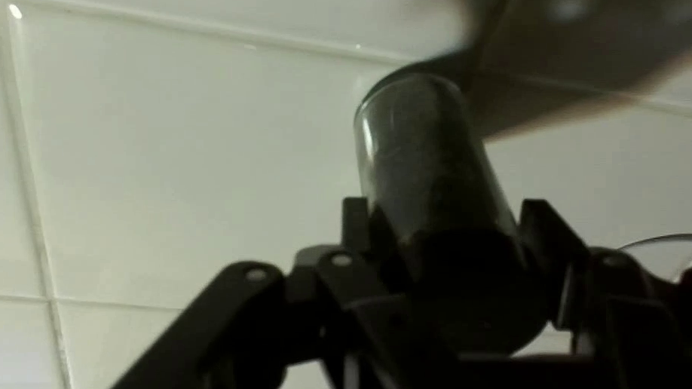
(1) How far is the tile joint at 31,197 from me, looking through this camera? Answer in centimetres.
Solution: 22 centimetres
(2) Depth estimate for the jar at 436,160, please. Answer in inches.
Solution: 6 inches
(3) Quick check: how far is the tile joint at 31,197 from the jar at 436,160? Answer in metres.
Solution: 0.16 metres
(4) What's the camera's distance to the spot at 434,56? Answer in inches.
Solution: 8 inches
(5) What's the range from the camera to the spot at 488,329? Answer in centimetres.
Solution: 14 centimetres
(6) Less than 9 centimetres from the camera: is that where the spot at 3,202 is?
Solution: no
